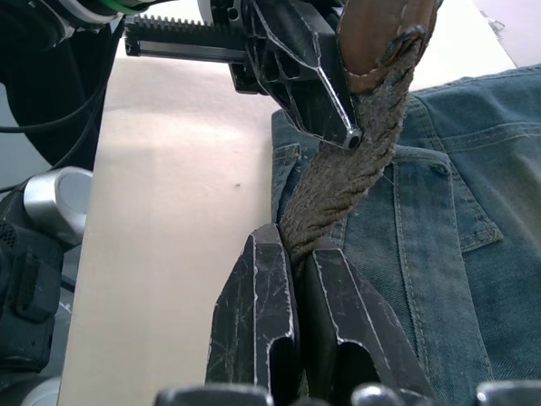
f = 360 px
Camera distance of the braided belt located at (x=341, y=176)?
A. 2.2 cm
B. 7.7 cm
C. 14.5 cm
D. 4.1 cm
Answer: B.
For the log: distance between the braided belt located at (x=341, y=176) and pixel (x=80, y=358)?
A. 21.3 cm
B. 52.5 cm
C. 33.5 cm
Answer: A.
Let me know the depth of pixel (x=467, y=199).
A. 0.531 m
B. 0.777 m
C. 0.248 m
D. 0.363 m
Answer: C.
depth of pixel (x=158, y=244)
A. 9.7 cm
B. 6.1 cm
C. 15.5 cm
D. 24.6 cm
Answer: D.
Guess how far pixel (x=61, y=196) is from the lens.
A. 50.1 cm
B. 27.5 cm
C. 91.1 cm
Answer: B.
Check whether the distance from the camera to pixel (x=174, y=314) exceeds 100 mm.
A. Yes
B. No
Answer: A.
